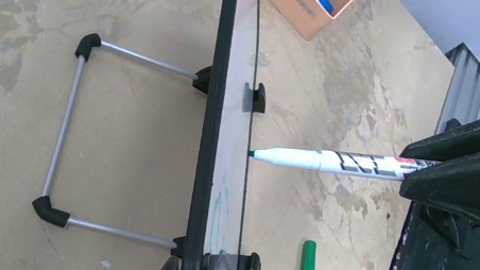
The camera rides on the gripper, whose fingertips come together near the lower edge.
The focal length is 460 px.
> How far must the arm move sideways so the gripper is aligned with the white marker?
Right: 7.1 cm
> What distance separates the white marker from the camera?
20.0 cm
